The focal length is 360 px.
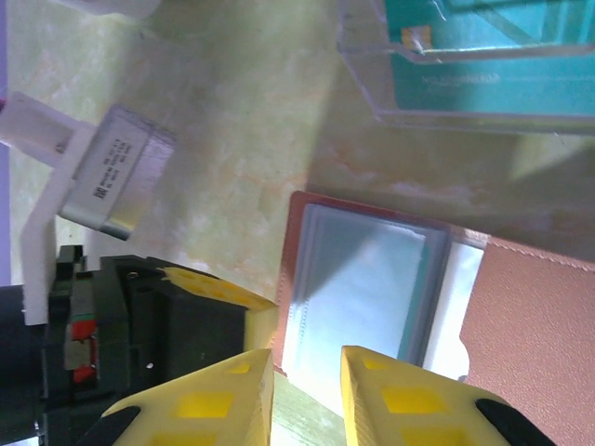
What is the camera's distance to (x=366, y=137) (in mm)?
175

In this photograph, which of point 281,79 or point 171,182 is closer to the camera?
point 281,79

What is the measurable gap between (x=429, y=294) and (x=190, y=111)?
0.645 feet

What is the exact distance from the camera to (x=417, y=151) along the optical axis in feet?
0.528

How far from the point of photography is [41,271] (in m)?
0.118

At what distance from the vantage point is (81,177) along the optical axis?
11.7cm

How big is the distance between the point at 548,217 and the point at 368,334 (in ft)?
0.283

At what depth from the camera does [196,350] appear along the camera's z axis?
0.146 metres

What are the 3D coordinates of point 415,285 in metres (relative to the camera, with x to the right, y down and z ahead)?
(0.048, 0.026, 0.150)

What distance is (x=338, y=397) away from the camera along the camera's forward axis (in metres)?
0.176

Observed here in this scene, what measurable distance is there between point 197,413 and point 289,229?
0.433 ft

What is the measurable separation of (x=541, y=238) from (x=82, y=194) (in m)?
0.164

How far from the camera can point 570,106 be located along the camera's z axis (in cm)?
12.1

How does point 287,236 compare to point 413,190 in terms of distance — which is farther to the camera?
point 287,236

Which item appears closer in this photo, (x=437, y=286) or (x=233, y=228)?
(x=437, y=286)

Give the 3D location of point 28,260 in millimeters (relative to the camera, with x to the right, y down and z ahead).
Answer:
(-88, 12, 116)

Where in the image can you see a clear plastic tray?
(359, 77)

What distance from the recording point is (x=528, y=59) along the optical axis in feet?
0.378
